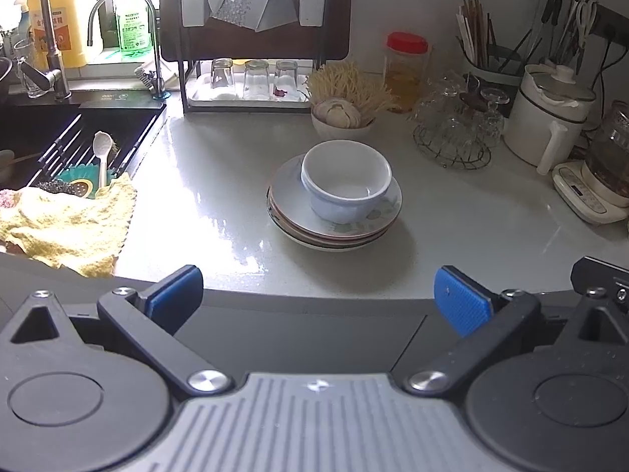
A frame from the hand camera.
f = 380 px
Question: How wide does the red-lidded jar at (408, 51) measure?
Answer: 8.8 centimetres

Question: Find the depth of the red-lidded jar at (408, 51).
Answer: 76.8 centimetres

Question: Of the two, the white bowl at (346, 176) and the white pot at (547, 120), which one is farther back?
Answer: the white pot

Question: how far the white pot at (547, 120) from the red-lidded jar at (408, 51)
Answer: 33.0 centimetres

